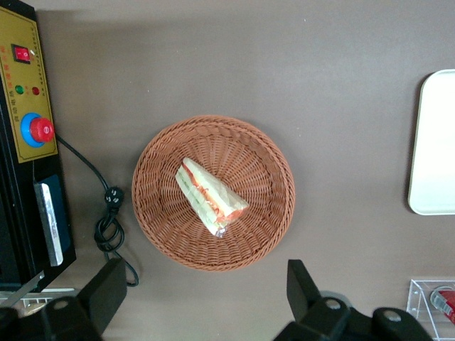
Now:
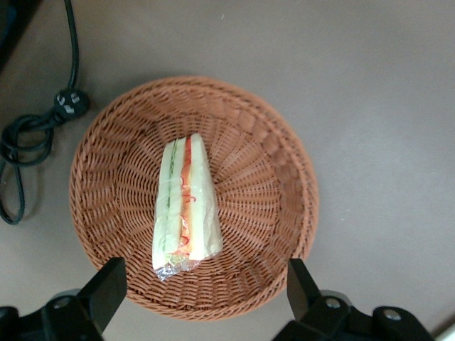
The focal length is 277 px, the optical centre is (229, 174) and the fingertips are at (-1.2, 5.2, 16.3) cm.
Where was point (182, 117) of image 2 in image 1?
[171, 156]
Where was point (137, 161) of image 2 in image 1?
[169, 197]
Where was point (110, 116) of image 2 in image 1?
[137, 185]
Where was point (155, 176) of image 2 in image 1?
[183, 197]
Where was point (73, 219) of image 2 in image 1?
[162, 252]
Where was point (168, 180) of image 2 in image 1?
[189, 191]
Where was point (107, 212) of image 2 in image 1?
[177, 237]
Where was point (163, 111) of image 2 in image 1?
[159, 161]
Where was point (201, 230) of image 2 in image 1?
[221, 200]
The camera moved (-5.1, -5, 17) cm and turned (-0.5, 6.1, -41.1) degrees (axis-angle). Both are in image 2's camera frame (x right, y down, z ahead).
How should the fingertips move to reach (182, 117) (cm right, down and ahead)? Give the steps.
Same point in image 1: (171, 156)
Lens distortion: small
Without the rotation = (171, 156) rotated by (0.5, -6.1, 41.1) degrees = (170, 108)
Parallax in x = 170 − 182 = -12 px
Pixels from centre = 170 − 229 = -59 px
Depth = (focal length × move right − pixels from centre × move ahead) / parallax = (277 × (-5.1) − (-59) × 17) / (-12) = (-1412.7 − (-1003)) / (-12) = -409.7 / (-12) = 34.1 cm
Right of the camera = (x − centre x) × depth / focal length = (182 − 229) × 34.1 / 277 = -5.8 cm
Down from the camera = (y − centre y) × depth / focal length = (117 − 174) × 34.1 / 277 = -7.0 cm
From the fingertips = (right, down, depth) − fingertips = (-5.8, -7.0, 34.1) − (-1.2, 5.2, 16.3) = (-4.6, -12.2, 17.8) cm
Is that point where the fingertips would close? no
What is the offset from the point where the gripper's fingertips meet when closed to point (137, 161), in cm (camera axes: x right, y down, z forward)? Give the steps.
Same point in image 1: (169, 197)
Lens distortion: small
Without the rotation = (169, 197) rotated by (0.5, -6.1, 41.1) degrees = (140, 139)
Parallax in y = 139 − 161 = -22 px
Pixels from centre = 139 − 174 = -35 px
Depth = (focal length × move down − pixels from centre × move ahead) / parallax = (277 × (-5) − (-35) × 17) / (-22) = (-1385 − (-595)) / (-22) = -790 / (-22) = 35.9 cm
Right of the camera = (x − centre x) × depth / focal length = (137 − 229) × 35.9 / 277 = -11.9 cm
Down from the camera = (y − centre y) × depth / focal length = (161 − 174) × 35.9 / 277 = -1.7 cm
From the fingertips = (right, down, depth) − fingertips = (-11.9, -1.7, 35.9) − (-1.2, 5.2, 16.3) = (-10.7, -6.9, 19.6) cm
Is that point where the fingertips would close? no
